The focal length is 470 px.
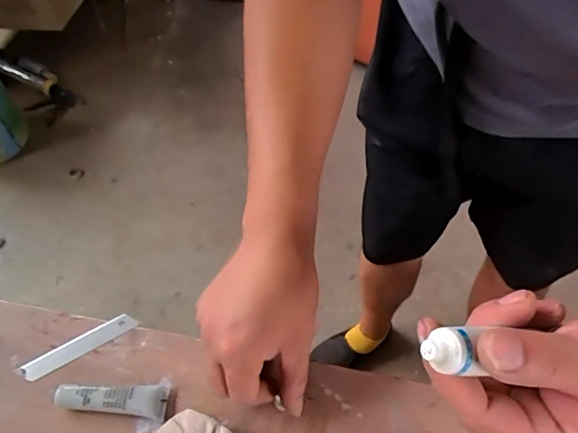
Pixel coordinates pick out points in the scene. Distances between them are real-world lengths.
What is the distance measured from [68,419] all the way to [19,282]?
1.034 meters

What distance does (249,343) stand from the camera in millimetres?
326

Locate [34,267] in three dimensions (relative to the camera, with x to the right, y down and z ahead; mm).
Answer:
(-691, 138, 1280)

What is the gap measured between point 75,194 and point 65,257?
0.662 ft

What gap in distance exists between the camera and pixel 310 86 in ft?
1.221

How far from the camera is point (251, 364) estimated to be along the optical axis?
32.9cm

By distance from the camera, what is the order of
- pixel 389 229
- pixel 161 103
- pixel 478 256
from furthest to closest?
pixel 161 103
pixel 478 256
pixel 389 229

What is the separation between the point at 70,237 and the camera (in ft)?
4.356

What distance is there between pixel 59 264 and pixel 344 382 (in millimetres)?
1108

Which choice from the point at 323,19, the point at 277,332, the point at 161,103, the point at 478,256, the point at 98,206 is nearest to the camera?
the point at 277,332

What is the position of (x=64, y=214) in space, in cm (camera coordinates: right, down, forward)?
(-64.0, -0.6, 134.3)

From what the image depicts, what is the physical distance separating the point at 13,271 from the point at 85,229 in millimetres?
210

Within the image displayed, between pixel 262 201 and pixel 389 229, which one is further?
pixel 389 229

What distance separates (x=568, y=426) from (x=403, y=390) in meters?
0.192

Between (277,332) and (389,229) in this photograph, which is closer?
(277,332)

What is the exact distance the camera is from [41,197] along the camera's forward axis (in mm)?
1377

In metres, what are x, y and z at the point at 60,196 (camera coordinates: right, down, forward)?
(-0.670, -0.059, 1.382)

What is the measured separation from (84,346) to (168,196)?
1016 millimetres

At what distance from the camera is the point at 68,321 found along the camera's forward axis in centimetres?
42.6

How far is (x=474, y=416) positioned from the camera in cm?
20.4

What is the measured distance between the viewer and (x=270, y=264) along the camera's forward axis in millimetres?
346

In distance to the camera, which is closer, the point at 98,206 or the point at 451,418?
the point at 451,418

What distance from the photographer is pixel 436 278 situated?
119.6 cm
